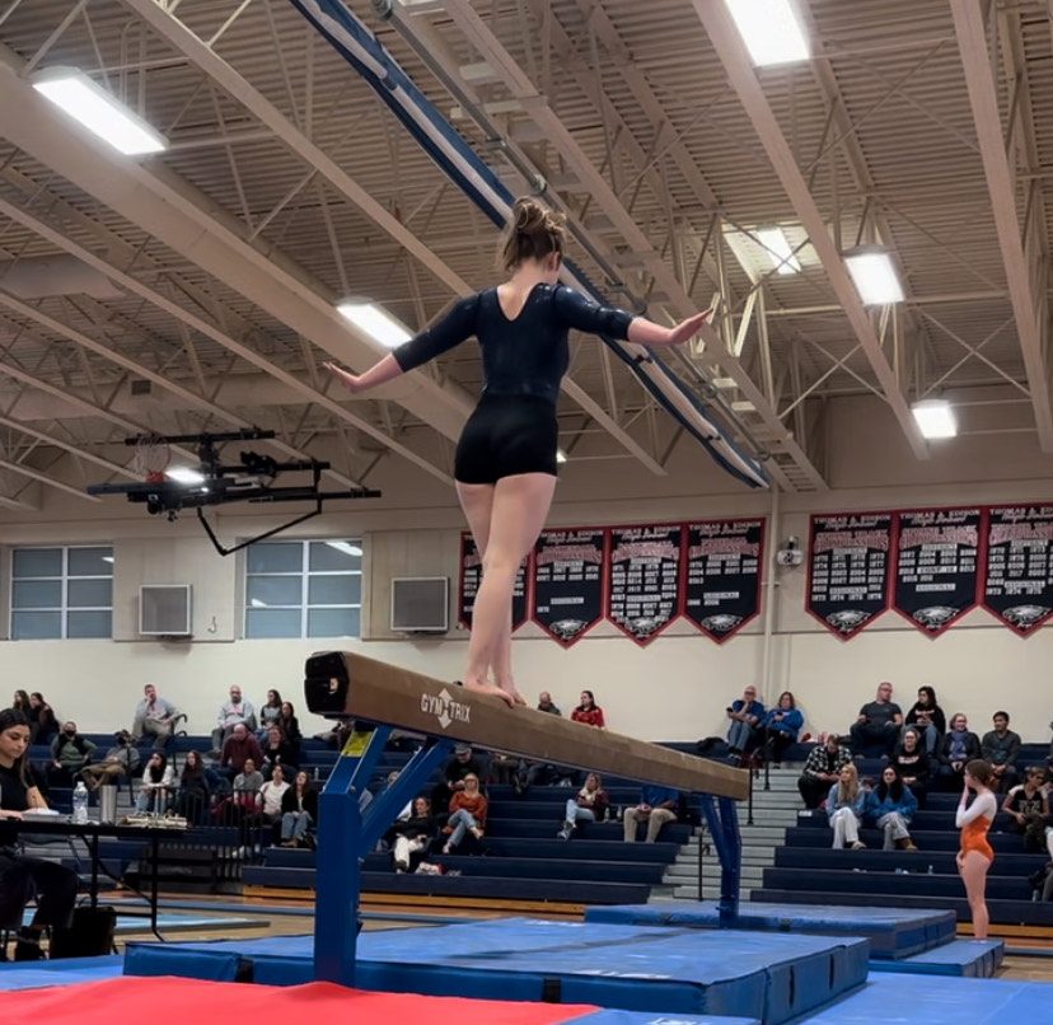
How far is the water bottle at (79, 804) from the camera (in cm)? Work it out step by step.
Edge pixels: (80, 780), (80, 823)
Real size ≈ 30.5 cm
Size in pixels = 823 − 780 = 43 px
Focal length ≈ 1410 px
Distance = focal length × real size ÷ size in pixels = 1410 × 30.5 ÷ 43 = 1000.1 cm
